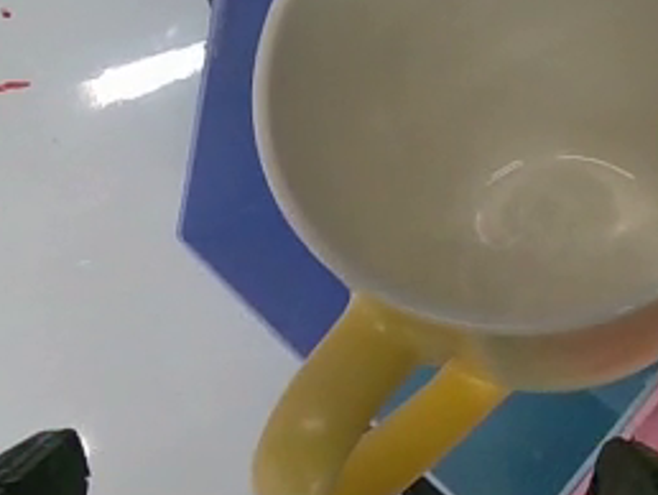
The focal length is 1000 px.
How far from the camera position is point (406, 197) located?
184mm

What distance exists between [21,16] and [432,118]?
0.20 meters

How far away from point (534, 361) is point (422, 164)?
0.06 meters

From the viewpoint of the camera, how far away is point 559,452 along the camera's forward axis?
28.6cm

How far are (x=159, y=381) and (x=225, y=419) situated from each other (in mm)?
28

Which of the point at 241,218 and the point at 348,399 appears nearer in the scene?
the point at 348,399

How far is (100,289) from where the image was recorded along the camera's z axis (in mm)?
354

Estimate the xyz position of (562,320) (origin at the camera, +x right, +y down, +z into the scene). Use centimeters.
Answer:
(3.1, 1.0, 13.2)

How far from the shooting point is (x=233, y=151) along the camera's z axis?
12.33 inches

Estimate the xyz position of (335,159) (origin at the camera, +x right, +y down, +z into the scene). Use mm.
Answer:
(1, -14, 165)

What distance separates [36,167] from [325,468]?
0.23m

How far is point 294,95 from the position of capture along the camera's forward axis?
0.16 m

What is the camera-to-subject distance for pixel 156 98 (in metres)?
0.35

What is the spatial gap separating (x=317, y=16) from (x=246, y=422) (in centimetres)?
22.8

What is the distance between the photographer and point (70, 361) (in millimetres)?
355

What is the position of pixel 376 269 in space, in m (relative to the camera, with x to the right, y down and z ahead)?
(0.007, 0.004, 0.151)

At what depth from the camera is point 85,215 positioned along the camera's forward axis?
35.0 centimetres

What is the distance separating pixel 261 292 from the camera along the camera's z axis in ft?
1.03

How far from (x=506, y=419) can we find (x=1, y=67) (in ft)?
0.67
